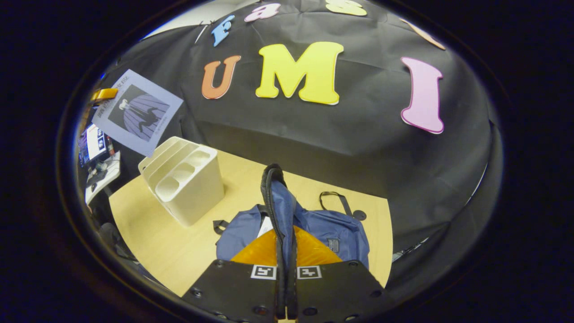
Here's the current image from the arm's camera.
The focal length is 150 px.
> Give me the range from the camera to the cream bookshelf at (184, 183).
About 30.9 centimetres.
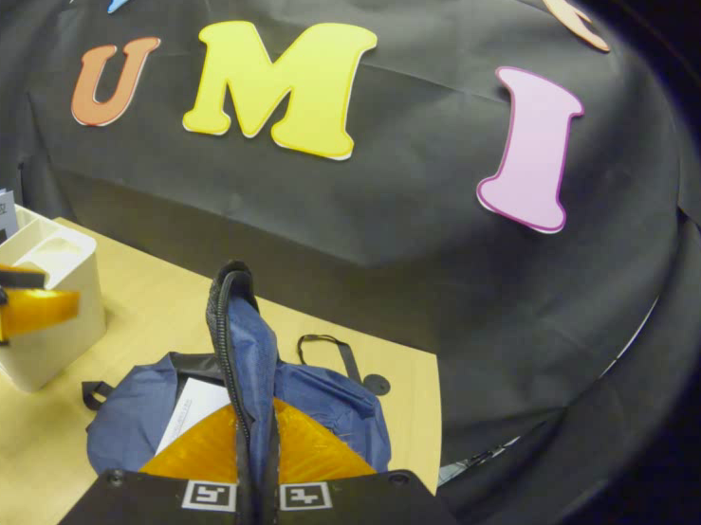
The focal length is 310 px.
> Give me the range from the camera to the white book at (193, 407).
About 31.1 centimetres.
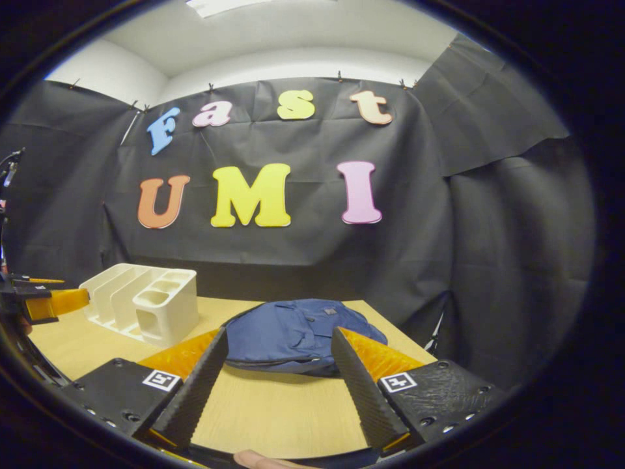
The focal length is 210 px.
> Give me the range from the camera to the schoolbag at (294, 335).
About 43.1 centimetres.
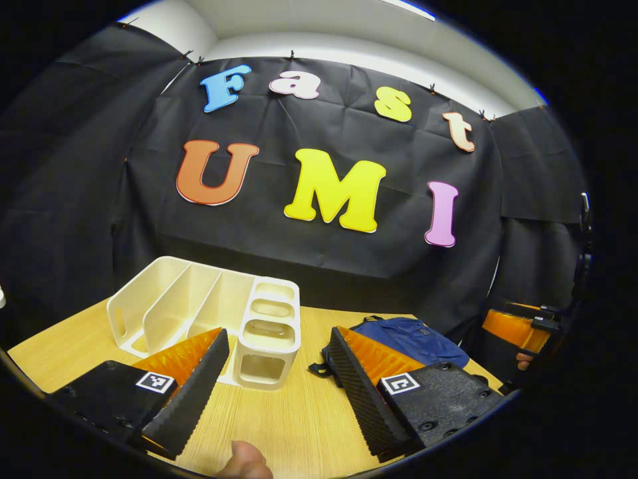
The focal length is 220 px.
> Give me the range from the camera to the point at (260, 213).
About 70.1 centimetres.
